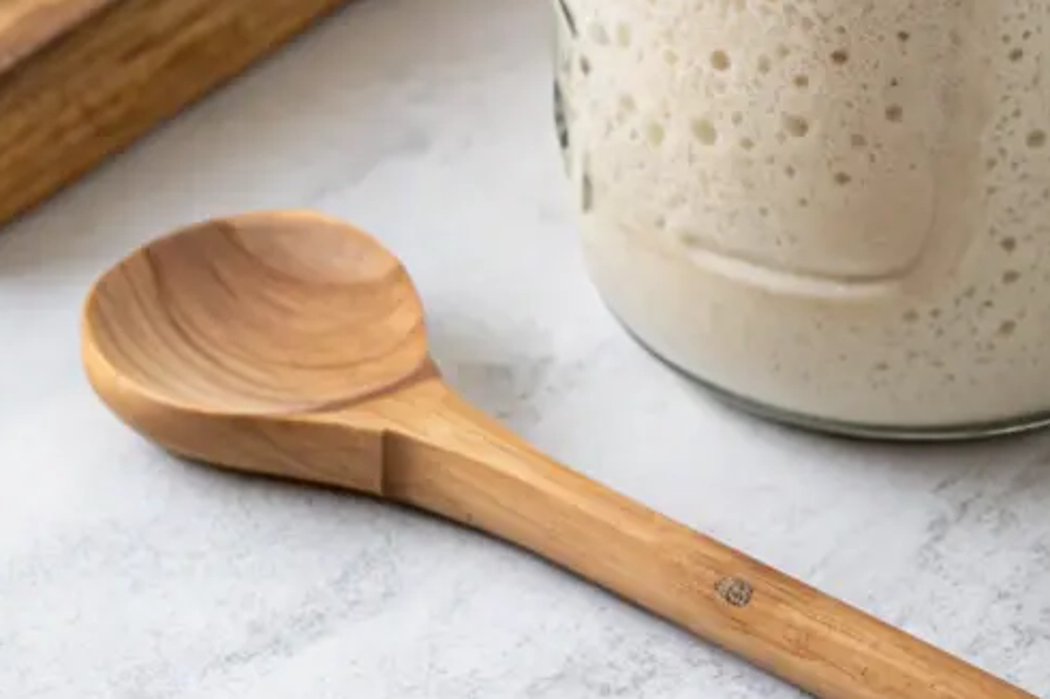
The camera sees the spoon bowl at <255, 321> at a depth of 23.3 inches.
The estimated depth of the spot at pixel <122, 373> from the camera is 23.0 inches.
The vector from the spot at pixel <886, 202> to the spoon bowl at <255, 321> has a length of 3.1 inches.
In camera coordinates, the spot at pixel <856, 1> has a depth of 22.0 inches.
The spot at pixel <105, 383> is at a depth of 23.1 inches.
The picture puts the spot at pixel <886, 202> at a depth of 22.4 inches.
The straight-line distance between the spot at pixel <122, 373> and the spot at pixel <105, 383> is 0.1 inches.
